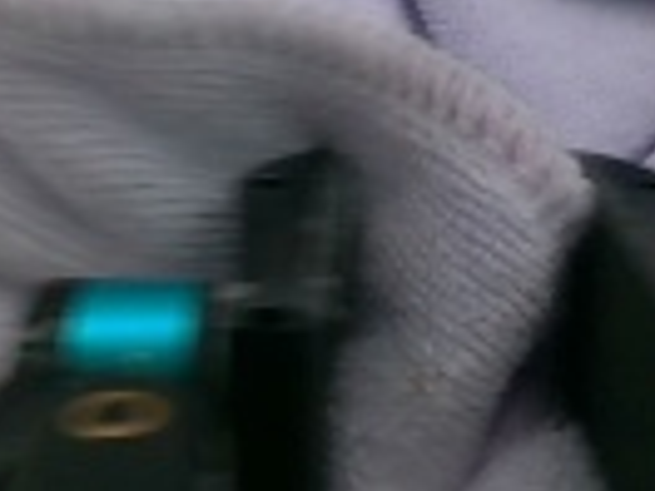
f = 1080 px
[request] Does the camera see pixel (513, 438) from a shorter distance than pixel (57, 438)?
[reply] No.
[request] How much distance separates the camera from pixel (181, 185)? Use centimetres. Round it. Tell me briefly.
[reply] 9 centimetres or so.
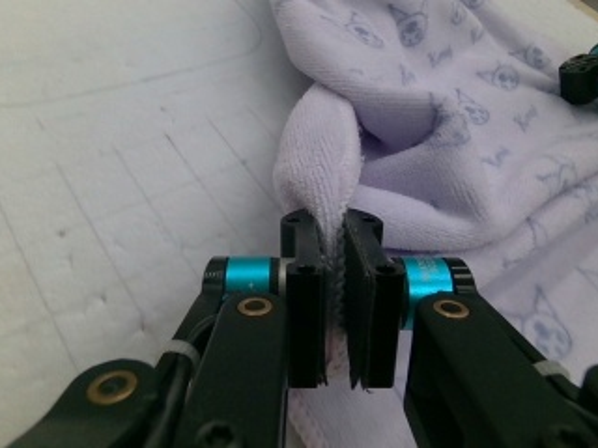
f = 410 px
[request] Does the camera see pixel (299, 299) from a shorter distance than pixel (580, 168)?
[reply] Yes.
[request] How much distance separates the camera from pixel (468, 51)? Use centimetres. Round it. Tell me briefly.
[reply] 24 centimetres or so.
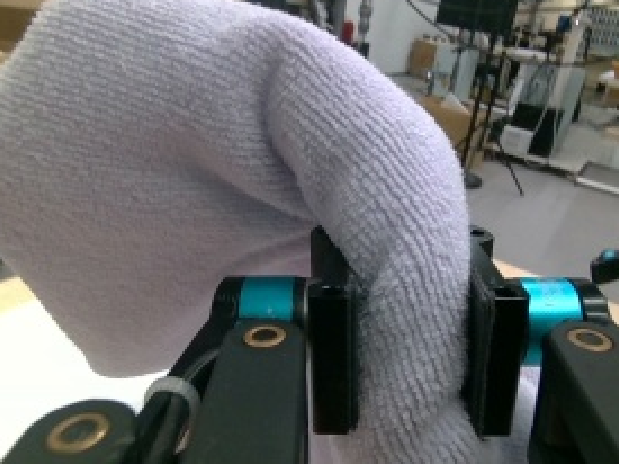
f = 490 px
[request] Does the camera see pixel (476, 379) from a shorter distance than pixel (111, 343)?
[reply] Yes.
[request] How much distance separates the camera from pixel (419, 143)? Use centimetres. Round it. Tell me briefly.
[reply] 8 centimetres or so.
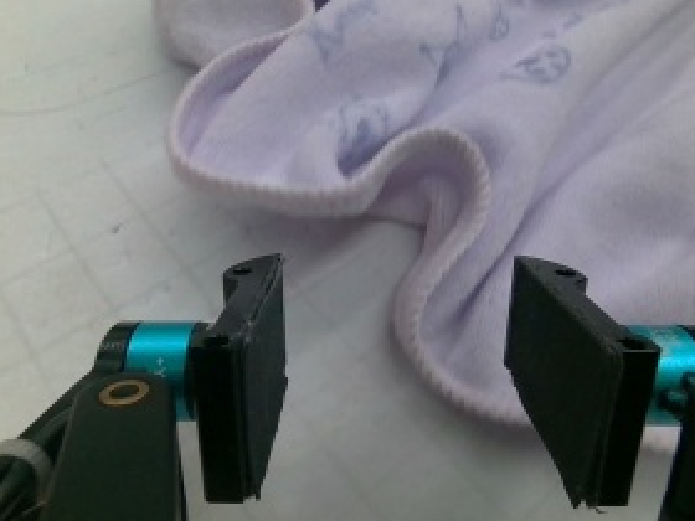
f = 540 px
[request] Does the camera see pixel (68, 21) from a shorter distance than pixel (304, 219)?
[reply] No.
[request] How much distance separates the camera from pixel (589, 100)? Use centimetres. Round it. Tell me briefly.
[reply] 18 centimetres or so.
